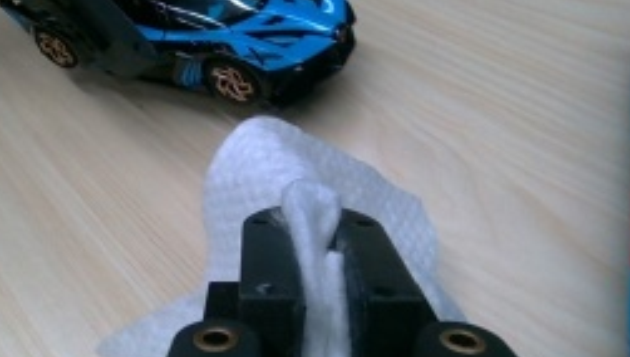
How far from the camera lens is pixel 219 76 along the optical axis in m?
0.209

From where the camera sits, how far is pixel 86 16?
0.191 meters

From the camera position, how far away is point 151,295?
0.176 meters

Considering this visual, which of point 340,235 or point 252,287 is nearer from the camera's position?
point 252,287

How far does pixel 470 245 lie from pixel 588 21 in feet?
0.434

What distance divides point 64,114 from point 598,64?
230mm

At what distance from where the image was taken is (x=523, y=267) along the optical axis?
17.5cm

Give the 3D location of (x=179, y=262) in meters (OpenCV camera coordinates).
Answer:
(-0.047, 0.029, 0.184)

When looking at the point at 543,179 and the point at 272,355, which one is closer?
the point at 272,355

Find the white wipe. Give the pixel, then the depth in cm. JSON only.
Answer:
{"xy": [312, 194], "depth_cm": 11.1}

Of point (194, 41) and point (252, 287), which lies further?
point (194, 41)

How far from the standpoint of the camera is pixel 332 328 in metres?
0.088

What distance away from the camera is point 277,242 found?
9.0cm

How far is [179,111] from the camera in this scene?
238mm

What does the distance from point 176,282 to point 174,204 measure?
3.5 centimetres

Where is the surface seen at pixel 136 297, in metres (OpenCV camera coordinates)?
(-0.060, 0.040, 0.176)

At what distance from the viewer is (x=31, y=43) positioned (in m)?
0.286

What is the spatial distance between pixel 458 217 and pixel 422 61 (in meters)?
0.085
